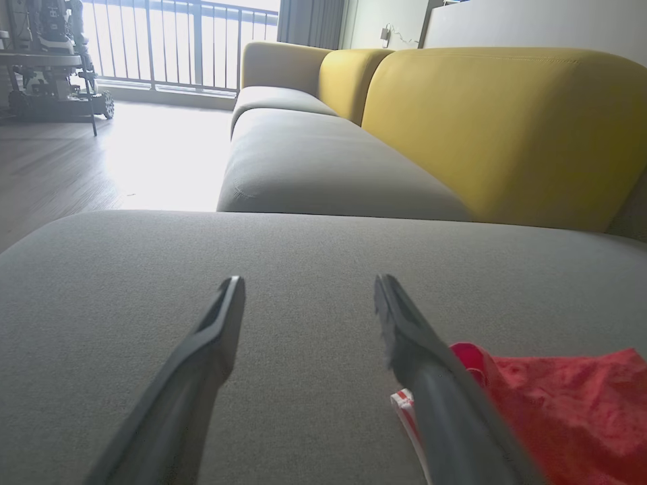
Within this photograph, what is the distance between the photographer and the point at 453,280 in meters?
0.366

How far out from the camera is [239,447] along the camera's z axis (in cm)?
18.7

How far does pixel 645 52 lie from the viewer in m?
0.739

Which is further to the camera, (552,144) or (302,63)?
(302,63)

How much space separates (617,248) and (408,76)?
93.2cm

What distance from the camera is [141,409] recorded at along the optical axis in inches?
2.30

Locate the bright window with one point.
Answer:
[179, 48]

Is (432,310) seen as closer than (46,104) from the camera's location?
Yes

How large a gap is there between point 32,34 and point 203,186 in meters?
1.810

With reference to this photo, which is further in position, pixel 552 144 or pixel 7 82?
pixel 7 82

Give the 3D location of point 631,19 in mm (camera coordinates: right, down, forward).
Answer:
(720, -521, 770)

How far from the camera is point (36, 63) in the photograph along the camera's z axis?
1.696 metres

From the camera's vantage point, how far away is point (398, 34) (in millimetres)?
2049

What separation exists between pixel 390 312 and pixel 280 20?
3.993 meters

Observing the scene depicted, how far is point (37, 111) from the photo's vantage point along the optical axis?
7.240 feet

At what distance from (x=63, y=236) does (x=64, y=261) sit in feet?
0.219

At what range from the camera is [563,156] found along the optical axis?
27.25 inches

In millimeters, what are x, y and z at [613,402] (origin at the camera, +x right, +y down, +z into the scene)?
(195, 107, 216)
